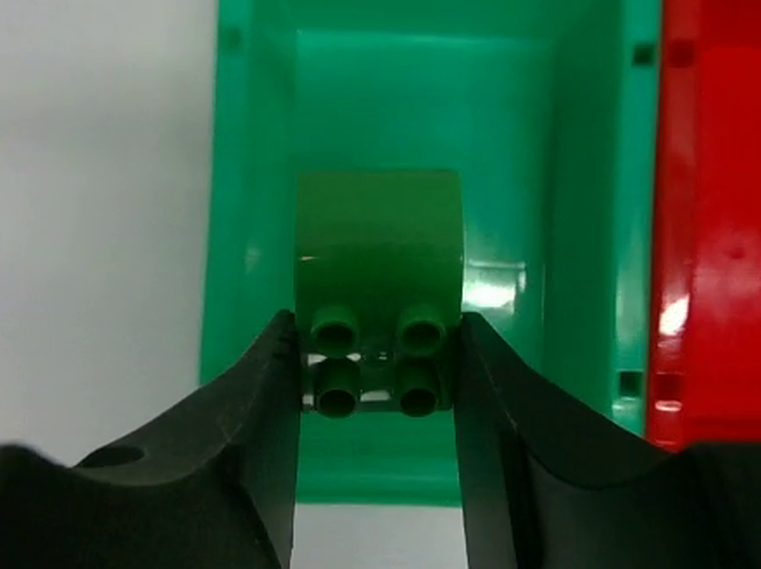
What is the remaining forward travel for the fingers to reach the green bin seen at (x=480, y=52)?
[A] 397 millimeters
[B] 235 millimeters
[C] 139 millimeters
Answer: C
Test item: indicate whether the green bin is located left or right of the gripper.
[A] left
[B] right
Answer: B
